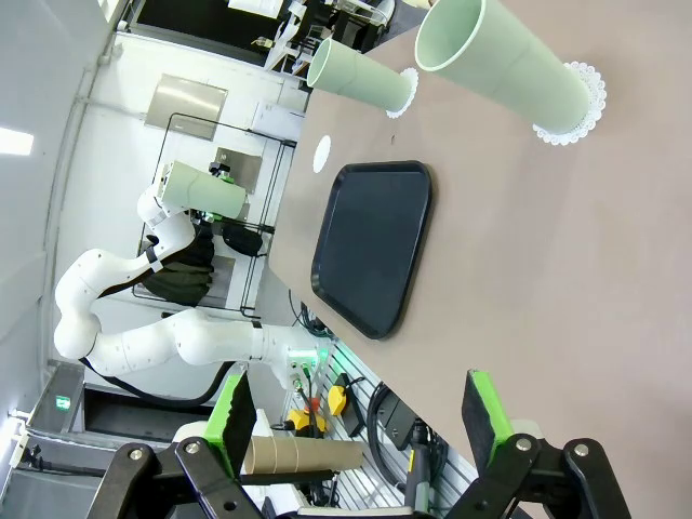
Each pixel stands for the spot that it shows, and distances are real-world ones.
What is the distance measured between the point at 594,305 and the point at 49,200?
4.56 metres

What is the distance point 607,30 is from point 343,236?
0.56 meters

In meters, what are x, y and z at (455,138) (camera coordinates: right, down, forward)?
(0.143, -0.177, 0.484)

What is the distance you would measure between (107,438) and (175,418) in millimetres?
1043

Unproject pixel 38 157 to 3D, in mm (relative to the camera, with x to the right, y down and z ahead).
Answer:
(-2935, -1100, 2787)

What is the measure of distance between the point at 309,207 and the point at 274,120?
3.59 meters

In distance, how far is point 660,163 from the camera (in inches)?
9.30

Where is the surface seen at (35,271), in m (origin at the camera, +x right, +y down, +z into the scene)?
(-3.292, -0.012, 3.214)

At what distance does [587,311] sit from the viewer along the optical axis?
0.29 meters

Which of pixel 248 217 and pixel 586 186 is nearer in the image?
pixel 586 186

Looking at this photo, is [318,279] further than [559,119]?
Yes

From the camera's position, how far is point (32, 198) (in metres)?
2.90

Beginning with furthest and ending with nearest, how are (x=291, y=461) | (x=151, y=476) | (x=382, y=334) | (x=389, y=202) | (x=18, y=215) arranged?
1. (x=18, y=215)
2. (x=291, y=461)
3. (x=389, y=202)
4. (x=382, y=334)
5. (x=151, y=476)

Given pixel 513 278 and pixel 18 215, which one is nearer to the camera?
pixel 513 278

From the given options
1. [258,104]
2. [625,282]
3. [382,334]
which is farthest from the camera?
[258,104]

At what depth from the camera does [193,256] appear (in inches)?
155.18

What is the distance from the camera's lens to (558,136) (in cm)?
33.5

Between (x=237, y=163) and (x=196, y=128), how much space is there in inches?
24.71

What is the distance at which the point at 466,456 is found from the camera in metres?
0.37

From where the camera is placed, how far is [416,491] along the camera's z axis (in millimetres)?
569

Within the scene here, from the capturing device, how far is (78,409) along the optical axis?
142.97 inches

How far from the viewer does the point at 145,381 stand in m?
4.16

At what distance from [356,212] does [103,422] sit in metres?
5.44
